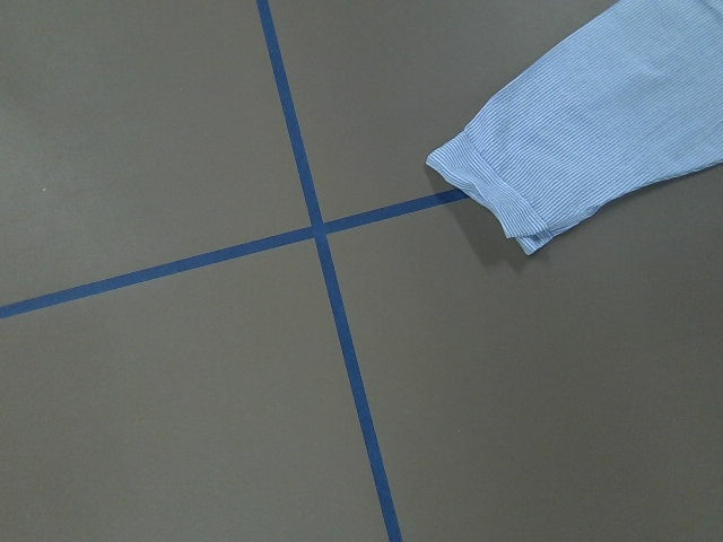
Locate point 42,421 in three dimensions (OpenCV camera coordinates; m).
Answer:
(-0.256, 0.118, 0.419)

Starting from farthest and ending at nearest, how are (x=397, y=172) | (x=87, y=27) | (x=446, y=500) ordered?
(x=87, y=27), (x=397, y=172), (x=446, y=500)

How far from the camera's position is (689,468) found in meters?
0.396

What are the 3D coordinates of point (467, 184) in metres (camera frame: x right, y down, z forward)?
(0.084, -0.071, 0.418)

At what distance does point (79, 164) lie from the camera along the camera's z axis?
0.447m

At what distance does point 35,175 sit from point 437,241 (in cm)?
34.6

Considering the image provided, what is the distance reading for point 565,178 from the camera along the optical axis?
41.9 cm

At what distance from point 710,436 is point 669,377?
0.171ft

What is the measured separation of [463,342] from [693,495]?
0.204 m

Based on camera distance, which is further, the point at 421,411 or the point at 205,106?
the point at 205,106

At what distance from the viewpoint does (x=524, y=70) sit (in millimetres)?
444

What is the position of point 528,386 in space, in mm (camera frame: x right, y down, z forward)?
(129, 88, 409)

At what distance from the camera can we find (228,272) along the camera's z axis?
43.0 centimetres

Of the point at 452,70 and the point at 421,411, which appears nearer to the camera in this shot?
the point at 421,411

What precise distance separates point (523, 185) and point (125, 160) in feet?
1.091

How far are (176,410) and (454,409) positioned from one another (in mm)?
219

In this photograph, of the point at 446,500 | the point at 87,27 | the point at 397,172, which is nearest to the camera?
the point at 446,500

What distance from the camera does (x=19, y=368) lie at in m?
0.426

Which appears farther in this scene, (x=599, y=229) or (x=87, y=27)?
(x=87, y=27)

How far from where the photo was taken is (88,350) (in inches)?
16.76

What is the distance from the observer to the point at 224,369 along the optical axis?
1.376 feet

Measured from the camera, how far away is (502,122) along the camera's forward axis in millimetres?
434

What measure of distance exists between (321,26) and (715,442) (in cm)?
46.2
